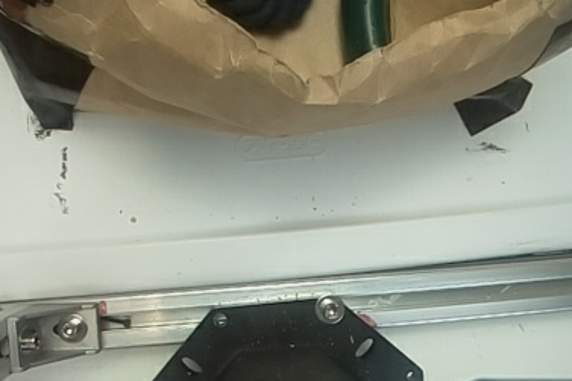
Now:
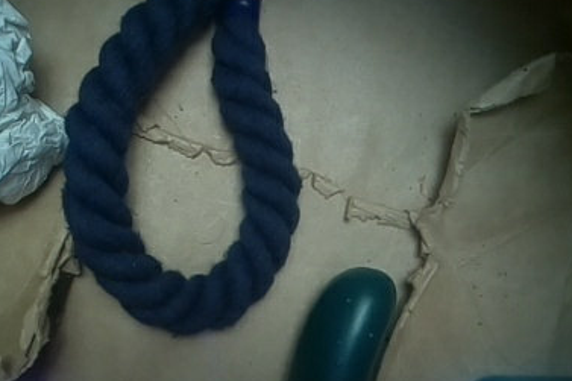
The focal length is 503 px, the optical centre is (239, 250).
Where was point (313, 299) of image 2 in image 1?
out of view
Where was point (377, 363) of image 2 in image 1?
[384, 9]
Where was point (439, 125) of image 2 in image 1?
out of view
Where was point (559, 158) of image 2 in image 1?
out of view
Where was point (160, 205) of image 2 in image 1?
out of view
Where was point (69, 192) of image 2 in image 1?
out of view
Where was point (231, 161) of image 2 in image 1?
out of view
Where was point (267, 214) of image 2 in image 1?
out of view
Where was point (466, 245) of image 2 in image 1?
out of view
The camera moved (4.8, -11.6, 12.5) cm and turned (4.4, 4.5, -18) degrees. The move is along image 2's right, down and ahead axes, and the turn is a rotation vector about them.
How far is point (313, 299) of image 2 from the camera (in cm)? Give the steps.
Same point in image 1: out of view, so can't triangulate
Depth by eye ≈ 16.2 cm
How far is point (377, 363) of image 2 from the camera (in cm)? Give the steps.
Same point in image 1: (384, 9)
Lens distortion: too large to triangulate
Depth by eye ≈ 15.2 cm
